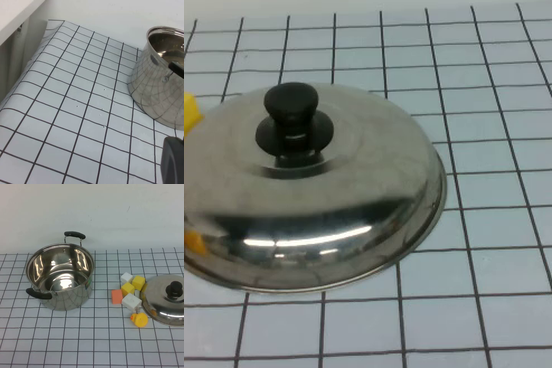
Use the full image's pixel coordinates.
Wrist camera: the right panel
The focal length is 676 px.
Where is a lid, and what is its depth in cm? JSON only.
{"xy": [301, 195], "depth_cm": 43.5}
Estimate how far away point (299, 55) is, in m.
0.65
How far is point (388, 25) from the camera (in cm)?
69.5
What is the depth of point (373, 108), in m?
0.54
